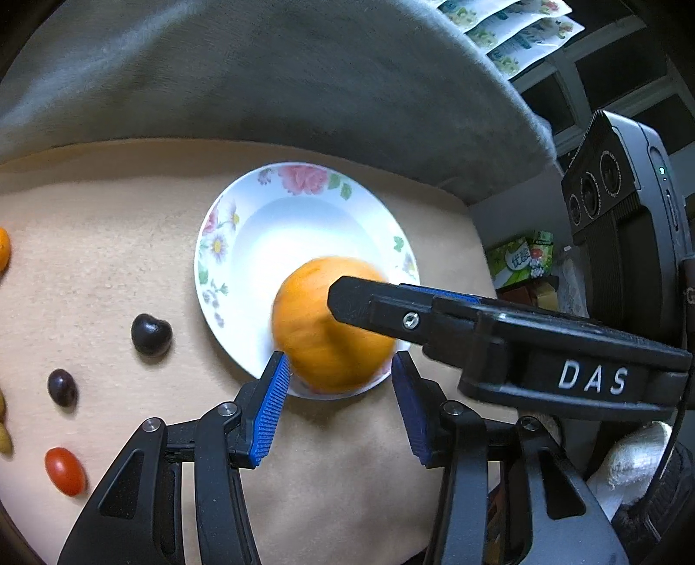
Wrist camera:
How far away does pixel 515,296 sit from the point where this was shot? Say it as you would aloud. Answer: Sixty-six centimetres
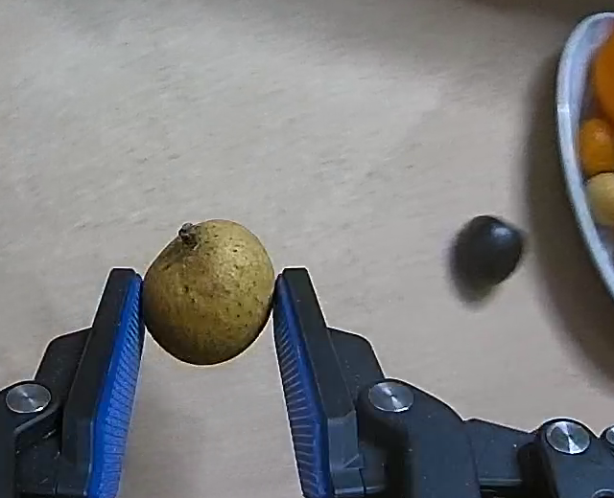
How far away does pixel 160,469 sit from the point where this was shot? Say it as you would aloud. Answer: Seventeen centimetres
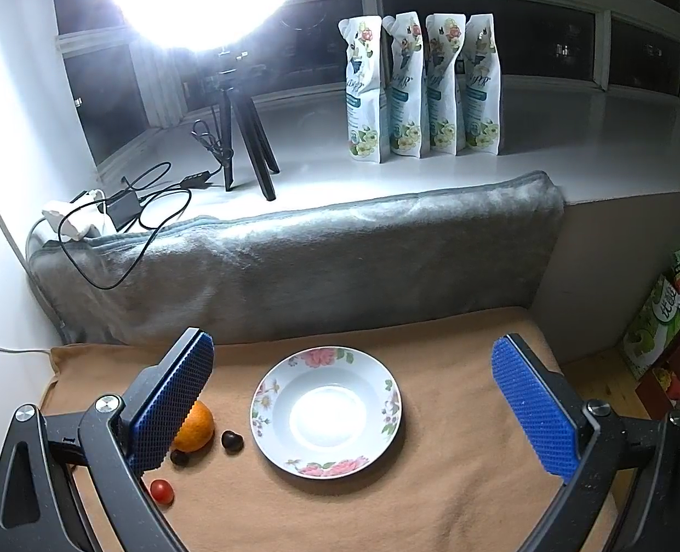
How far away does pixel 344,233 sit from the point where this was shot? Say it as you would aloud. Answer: Thirty-seven centimetres
